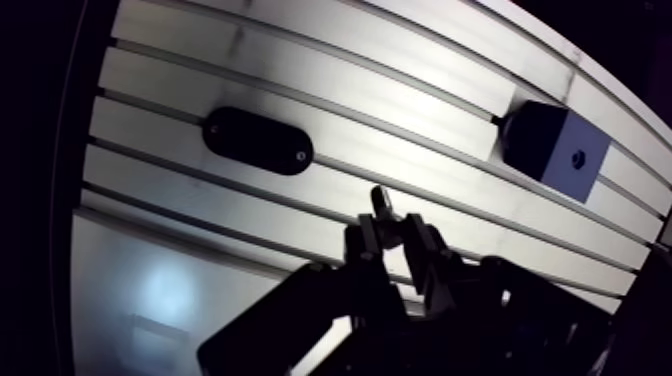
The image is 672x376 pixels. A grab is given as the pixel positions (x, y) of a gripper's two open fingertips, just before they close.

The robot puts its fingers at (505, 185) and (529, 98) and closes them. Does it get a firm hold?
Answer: No

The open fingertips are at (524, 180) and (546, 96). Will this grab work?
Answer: Yes

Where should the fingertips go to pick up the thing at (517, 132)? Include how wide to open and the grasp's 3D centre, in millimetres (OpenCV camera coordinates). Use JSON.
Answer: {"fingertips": [[538, 188], [566, 106]], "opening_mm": 90, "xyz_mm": [234, -45, 335]}

